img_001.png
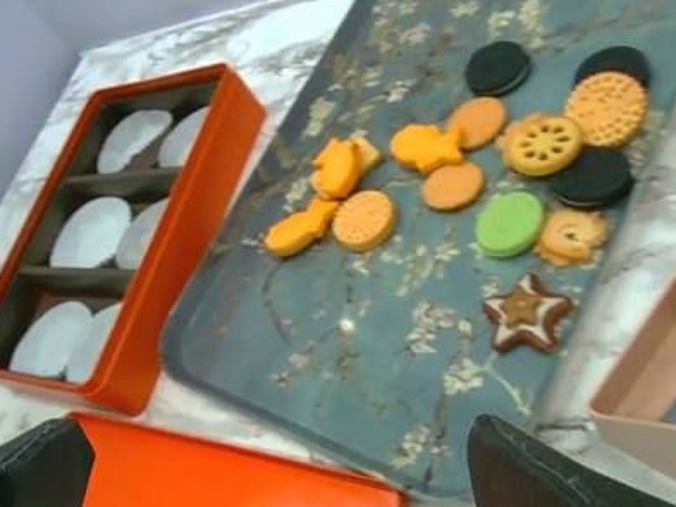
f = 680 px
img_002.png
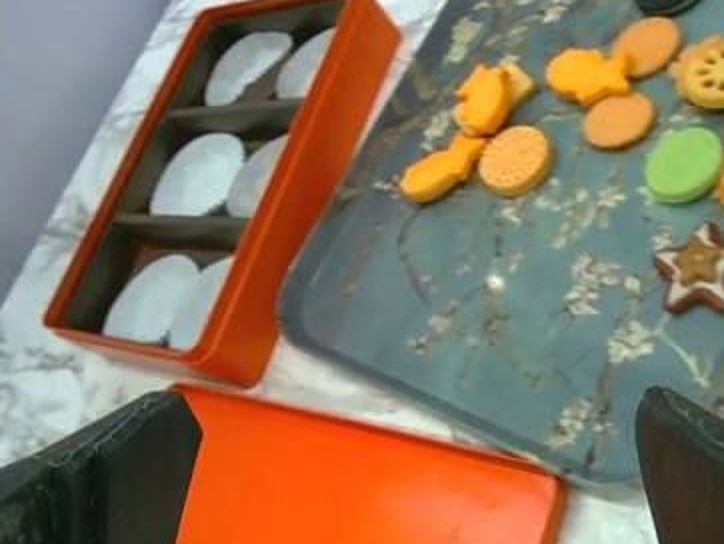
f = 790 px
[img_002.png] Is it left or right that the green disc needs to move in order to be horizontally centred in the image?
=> left
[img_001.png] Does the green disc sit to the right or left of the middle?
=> right
